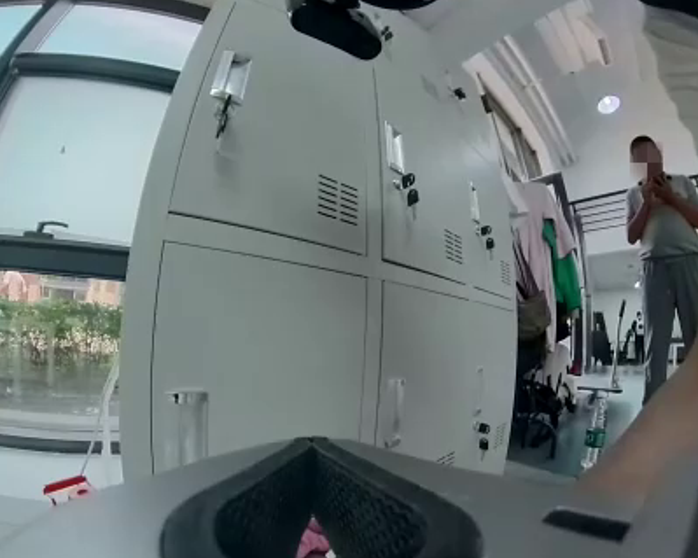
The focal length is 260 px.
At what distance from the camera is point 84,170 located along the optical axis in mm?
635

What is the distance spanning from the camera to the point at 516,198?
4.754 ft

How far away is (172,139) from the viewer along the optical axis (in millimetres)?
238

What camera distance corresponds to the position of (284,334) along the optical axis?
28.8 cm

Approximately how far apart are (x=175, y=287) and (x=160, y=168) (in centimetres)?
12.9

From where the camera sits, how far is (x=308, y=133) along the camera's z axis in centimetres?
35.5

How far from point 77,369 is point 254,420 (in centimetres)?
87.8

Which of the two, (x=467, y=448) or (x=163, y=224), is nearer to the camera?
(x=163, y=224)

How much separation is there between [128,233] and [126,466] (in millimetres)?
861

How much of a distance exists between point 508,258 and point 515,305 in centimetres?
14.4

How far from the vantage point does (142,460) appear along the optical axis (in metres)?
0.17

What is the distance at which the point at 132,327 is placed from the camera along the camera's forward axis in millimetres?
191

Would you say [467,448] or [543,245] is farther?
[543,245]

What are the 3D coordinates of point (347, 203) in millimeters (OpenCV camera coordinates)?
(-1, -108, 378)

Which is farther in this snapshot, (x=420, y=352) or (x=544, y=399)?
(x=544, y=399)

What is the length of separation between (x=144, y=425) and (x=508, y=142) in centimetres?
563.8

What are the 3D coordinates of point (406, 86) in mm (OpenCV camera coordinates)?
(145, -448, 561)

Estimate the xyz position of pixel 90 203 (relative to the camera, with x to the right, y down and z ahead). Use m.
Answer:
(-0.866, -0.295, 0.644)

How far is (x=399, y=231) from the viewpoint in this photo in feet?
1.45

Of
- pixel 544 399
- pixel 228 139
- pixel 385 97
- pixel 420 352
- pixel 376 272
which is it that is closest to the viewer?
pixel 228 139

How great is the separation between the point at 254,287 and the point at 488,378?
0.61 m

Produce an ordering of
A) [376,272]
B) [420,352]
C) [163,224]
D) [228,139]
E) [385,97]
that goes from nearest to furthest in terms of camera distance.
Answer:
[163,224], [228,139], [376,272], [420,352], [385,97]

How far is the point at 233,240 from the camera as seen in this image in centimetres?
26.7
